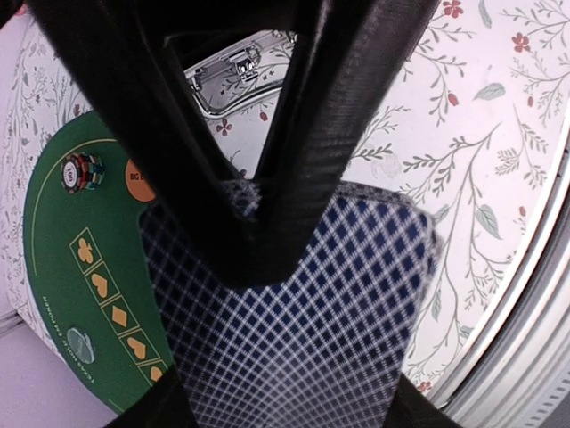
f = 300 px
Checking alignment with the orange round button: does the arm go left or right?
Left.
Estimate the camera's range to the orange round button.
Approximately 27.7 cm.
